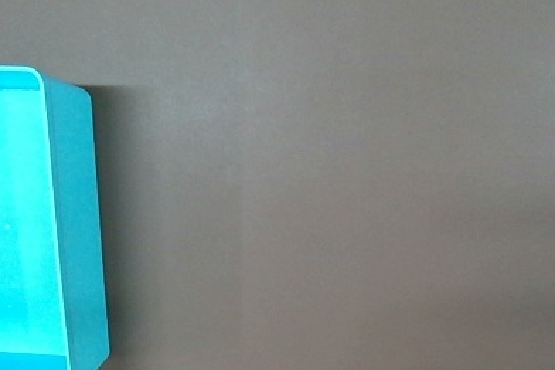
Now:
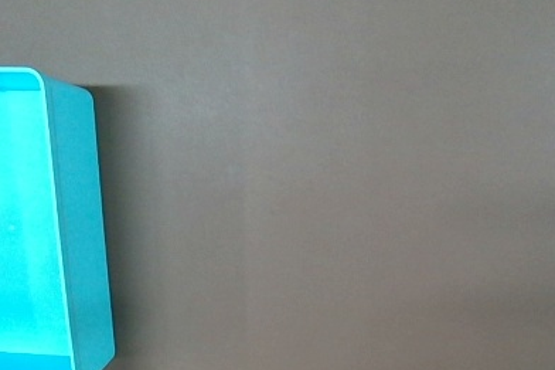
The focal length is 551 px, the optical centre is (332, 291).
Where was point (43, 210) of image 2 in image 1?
[39, 209]
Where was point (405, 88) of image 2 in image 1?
[402, 93]
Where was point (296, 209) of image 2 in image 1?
[293, 211]
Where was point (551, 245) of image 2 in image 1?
[544, 250]
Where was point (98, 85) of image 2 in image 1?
[96, 86]
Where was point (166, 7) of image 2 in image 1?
[165, 9]
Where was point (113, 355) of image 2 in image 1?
[108, 354]
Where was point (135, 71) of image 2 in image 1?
[133, 72]
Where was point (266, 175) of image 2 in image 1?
[264, 177]
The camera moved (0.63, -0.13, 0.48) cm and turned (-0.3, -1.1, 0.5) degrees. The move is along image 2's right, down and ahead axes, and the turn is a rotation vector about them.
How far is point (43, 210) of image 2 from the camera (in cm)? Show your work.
Match in image 1: (39, 209)
Lens distortion: small
With the camera's turn undone = (39, 209) rotated by (0.3, 1.1, -0.5) degrees = (52, 209)
Disparity in x = 52 - 43 = 9 px, too small to triangulate
Depth ≈ 60.5 cm
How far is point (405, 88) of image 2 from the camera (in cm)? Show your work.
Match in image 1: (402, 93)
Lens distortion: small
With the camera's turn undone = (402, 93) rotated by (0.3, 1.1, -0.5) degrees = (411, 89)
Disparity in x = 411 - 405 = 6 px, too small to triangulate
Depth ≈ 53.8 cm
